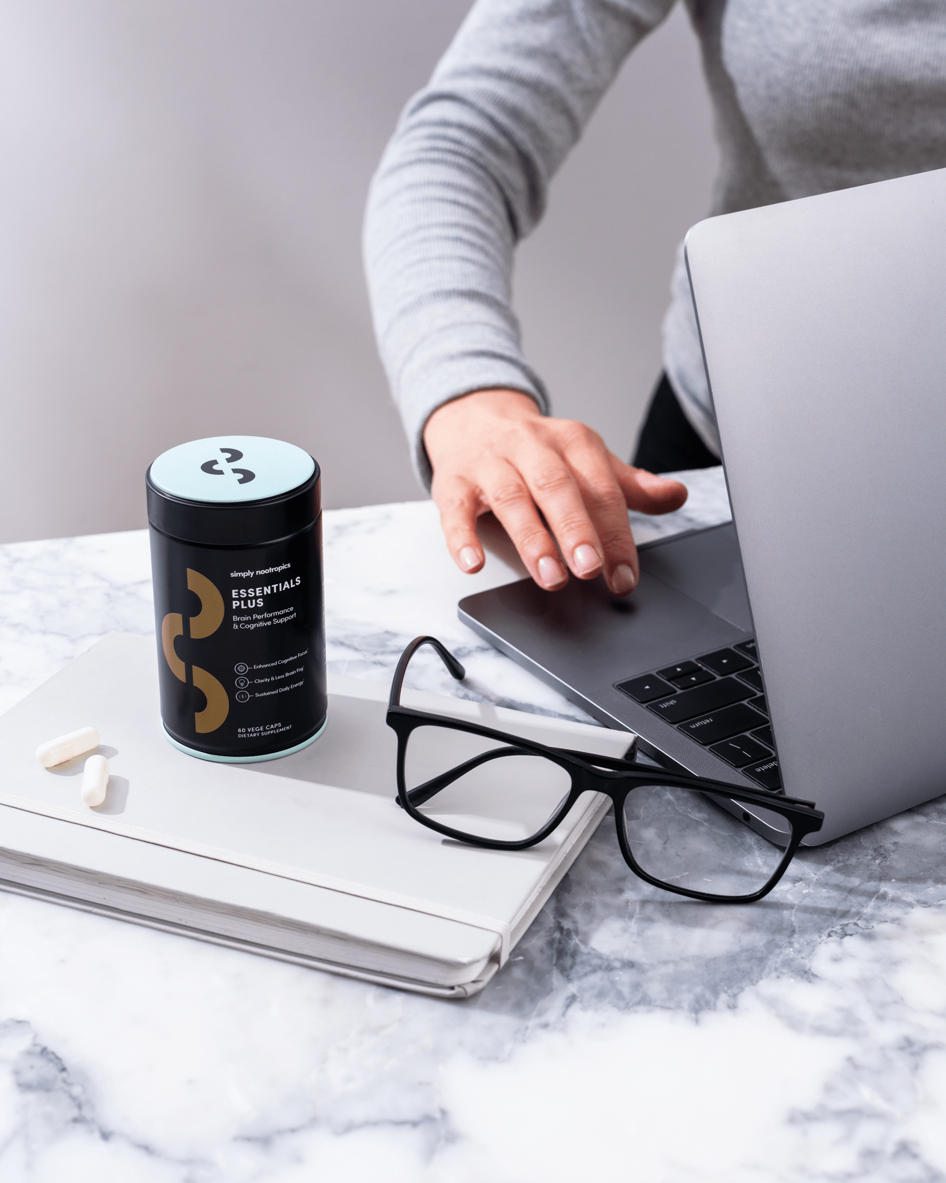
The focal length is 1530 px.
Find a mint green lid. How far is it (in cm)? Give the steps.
Location: (232, 469)
Edge pixels: (151, 473), (315, 465)
Size in the image = sqrt((315 - 151)^2 + (473 - 465)^2) = 164 px
Actual size ≈ 5.7 cm
Depth = focal length * actual size / size in the image = 1530 * 5.7 / 164 = 53.2 cm
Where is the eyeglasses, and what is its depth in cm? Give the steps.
Location: (554, 782)
Edge pixels: (397, 747), (791, 856)
Size in the image = sqrt((791 - 397)^2 + (856 - 747)^2) = 409 px
Actual size ≈ 14.5 cm
Depth = focal length * actual size / size in the image = 1530 * 14.5 / 409 = 54.2 cm
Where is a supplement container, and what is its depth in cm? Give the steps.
Location: (238, 596)
Edge pixels: (231, 435), (245, 759)
Size in the image = sqrt((245 - 231)^2 + (759 - 435)^2) = 324 px
Actual size ≈ 11.3 cm
Depth = focal length * actual size / size in the image = 1530 * 11.3 / 324 = 53.4 cm
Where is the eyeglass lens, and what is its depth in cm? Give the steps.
Location: (481, 784)
Edge pixels: (405, 761), (558, 807)
Size in the image = sqrt((558 - 405)^2 + (807 - 761)^2) = 160 px
Actual size ≈ 5.7 cm
Depth = focal length * actual size / size in the image = 1530 * 5.7 / 160 = 54.5 cm
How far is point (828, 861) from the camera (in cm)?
54.7
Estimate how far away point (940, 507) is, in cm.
53.8
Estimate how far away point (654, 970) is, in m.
0.501
